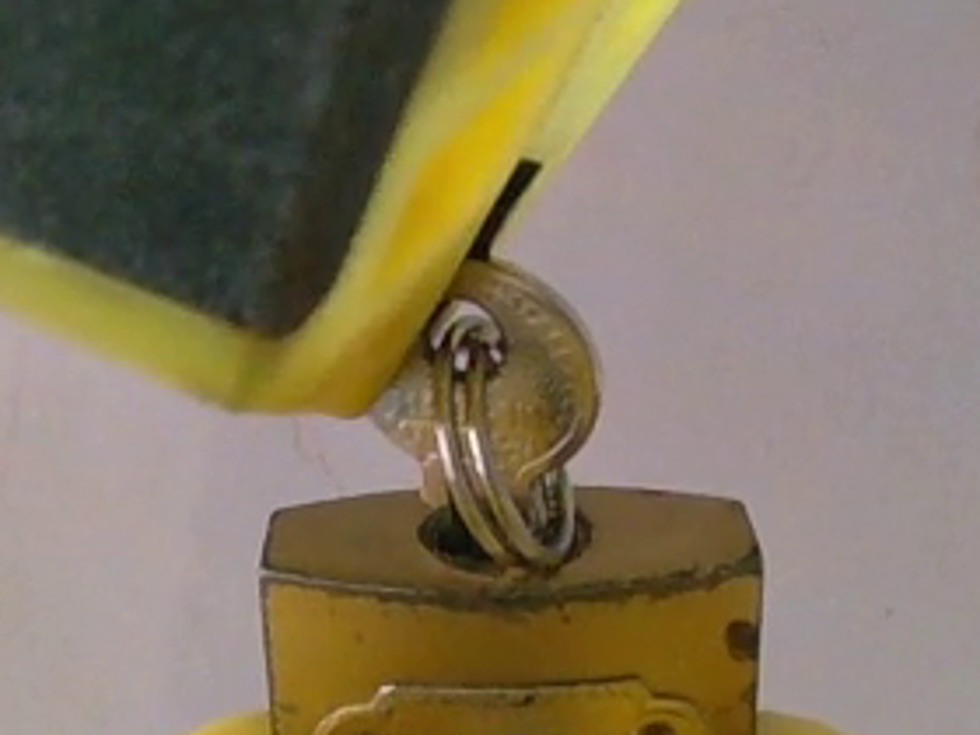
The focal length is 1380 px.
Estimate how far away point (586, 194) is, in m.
0.283
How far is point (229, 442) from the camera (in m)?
0.374
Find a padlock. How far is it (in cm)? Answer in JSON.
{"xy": [512, 719], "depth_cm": 8.0}
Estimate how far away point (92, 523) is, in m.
0.428
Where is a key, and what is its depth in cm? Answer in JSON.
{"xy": [530, 383], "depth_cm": 8.3}
